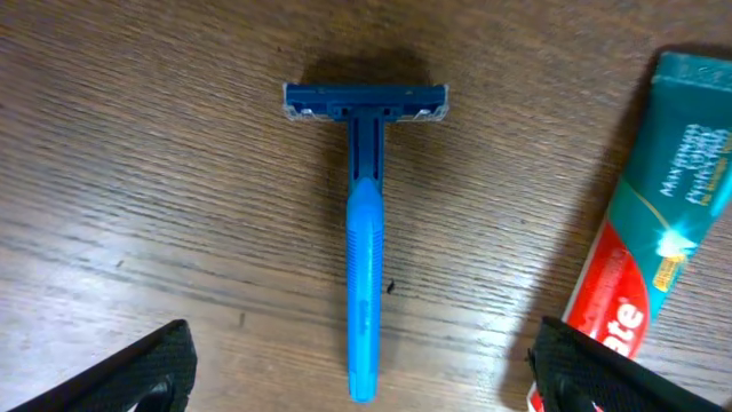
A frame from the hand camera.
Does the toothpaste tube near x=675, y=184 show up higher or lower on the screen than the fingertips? Higher.
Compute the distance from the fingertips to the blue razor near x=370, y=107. Roughly 59 mm.
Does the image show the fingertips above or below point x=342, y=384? Above.
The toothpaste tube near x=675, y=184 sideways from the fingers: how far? 87 mm to the right.
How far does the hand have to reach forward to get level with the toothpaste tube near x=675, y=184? Roughly 24 mm.
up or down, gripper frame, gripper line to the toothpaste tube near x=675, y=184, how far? 33 mm up.
